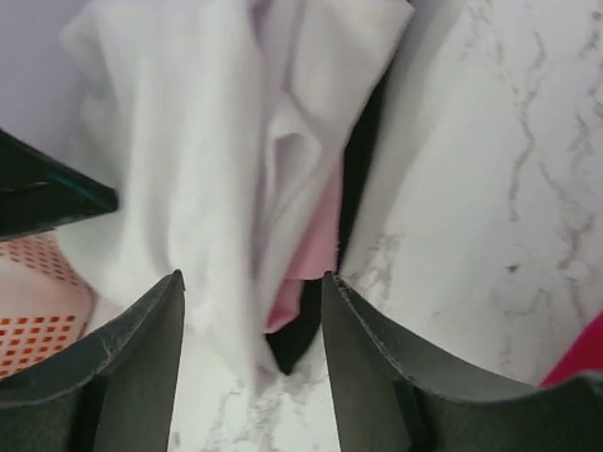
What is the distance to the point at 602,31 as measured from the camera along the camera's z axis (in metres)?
0.168

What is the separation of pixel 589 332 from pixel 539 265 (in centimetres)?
2.6

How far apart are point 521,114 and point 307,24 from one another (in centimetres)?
9.1

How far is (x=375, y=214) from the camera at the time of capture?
22.1 cm

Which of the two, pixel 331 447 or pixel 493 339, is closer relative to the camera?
pixel 493 339

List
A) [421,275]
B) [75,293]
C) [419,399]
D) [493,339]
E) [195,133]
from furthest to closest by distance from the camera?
[75,293]
[195,133]
[421,275]
[493,339]
[419,399]

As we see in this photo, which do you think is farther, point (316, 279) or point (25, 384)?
point (316, 279)

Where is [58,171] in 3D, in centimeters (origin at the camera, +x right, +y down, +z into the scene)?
(-13.2, -3.0, 25.9)

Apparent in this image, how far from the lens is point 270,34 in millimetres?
203

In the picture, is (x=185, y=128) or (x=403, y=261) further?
(x=185, y=128)

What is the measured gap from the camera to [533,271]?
0.168m

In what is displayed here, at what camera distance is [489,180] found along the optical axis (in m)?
0.186

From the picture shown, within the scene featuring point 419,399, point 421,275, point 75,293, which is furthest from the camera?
point 75,293

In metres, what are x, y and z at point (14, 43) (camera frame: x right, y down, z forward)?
(-0.311, -0.198, 0.506)

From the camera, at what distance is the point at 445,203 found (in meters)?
0.197

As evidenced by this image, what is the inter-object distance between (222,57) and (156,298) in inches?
4.66

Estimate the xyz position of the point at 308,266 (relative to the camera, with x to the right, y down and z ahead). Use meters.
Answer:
(0.003, 0.018, 0.219)

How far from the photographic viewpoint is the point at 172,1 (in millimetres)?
230

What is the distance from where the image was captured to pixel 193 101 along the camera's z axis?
22.0cm

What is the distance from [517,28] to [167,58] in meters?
0.151

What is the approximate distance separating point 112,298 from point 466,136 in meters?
0.209

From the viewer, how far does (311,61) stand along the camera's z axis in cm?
20.8

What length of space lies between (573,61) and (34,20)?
53.3cm
